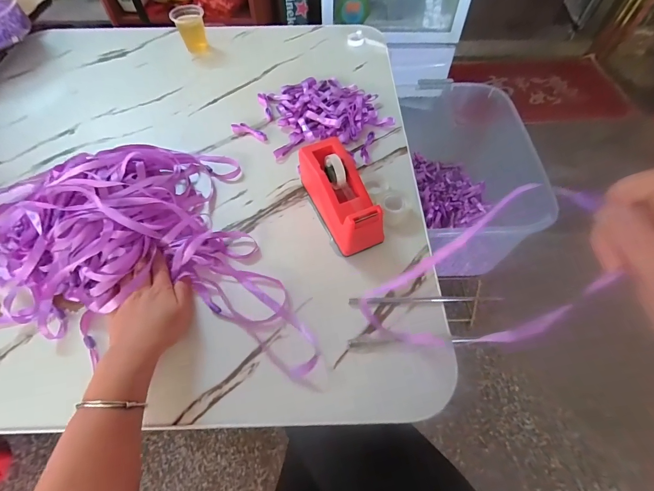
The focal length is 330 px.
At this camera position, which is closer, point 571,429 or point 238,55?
point 238,55

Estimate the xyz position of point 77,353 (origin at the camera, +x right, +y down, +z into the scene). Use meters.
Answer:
(-0.277, 0.120, 0.364)

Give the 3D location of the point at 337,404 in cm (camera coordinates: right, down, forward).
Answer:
(1.1, 16.3, 33.6)

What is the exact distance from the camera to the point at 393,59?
1.721m

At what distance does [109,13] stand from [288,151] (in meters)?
1.540

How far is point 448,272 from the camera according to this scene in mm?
826

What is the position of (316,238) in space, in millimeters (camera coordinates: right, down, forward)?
(-14, -9, 446)

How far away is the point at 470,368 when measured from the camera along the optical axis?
3.433 ft

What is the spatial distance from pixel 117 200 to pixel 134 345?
0.212 m

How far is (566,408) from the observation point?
98.2 cm

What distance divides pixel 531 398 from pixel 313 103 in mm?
1086

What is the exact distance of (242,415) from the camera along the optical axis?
13.15 inches

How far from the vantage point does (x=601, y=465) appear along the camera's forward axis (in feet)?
3.005

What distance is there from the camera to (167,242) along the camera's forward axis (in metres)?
0.423

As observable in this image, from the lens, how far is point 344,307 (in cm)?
39.1

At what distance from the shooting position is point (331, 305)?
0.392 m

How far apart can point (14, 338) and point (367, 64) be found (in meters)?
0.712

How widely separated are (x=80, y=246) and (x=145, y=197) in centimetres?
9.5

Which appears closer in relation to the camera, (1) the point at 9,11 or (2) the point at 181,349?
(2) the point at 181,349

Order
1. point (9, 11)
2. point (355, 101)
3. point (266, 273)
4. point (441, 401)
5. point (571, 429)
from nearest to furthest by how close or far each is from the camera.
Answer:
point (441, 401)
point (266, 273)
point (355, 101)
point (9, 11)
point (571, 429)

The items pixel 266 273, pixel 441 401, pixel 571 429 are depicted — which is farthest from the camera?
pixel 571 429

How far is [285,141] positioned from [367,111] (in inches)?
6.00

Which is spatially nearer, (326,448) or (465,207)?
(326,448)
